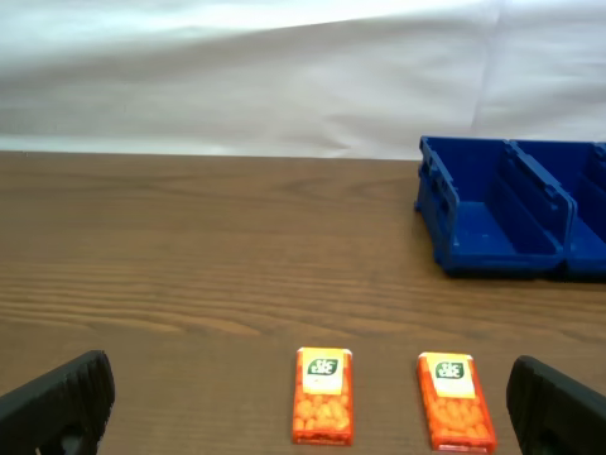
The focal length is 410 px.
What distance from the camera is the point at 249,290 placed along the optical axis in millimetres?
359

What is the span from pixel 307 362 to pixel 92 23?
50.0 cm

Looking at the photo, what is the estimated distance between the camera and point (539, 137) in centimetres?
56.6

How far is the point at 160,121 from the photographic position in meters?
0.578

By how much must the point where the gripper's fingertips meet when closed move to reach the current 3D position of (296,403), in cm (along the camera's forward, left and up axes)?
(16.2, 0.4, -7.6)

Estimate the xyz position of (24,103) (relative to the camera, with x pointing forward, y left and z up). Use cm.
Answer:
(57.2, 39.2, 17.5)

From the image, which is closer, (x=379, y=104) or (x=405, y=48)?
(x=405, y=48)

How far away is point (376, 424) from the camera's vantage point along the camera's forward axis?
0.255m

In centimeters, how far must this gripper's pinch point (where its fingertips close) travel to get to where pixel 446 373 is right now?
20.4

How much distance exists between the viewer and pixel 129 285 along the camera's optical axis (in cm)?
36.4

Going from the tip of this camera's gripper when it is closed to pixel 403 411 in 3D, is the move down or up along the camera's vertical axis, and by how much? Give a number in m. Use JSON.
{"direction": "down", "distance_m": 0.083}

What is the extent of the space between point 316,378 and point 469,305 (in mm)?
154

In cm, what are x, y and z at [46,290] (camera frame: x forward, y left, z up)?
(35.7, 22.6, -5.5)

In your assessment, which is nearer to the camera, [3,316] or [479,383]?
[479,383]

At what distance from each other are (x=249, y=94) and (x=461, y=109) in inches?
11.26

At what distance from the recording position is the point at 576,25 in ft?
1.616

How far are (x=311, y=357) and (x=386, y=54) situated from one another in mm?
398

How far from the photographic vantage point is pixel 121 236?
426 mm

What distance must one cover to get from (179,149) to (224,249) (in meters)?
0.255

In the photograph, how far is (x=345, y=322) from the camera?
32.7cm

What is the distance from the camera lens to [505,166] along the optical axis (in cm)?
43.8

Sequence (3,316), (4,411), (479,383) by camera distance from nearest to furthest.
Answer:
(4,411)
(479,383)
(3,316)

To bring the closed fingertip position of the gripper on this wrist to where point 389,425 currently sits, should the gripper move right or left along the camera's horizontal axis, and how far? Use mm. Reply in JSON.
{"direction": "right", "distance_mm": 54}

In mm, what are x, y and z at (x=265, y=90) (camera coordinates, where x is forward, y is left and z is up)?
(549, 50, 184)

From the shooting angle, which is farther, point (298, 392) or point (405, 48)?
point (405, 48)

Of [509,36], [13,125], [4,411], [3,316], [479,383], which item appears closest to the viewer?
[4,411]

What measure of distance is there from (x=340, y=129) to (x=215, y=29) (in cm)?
20.6
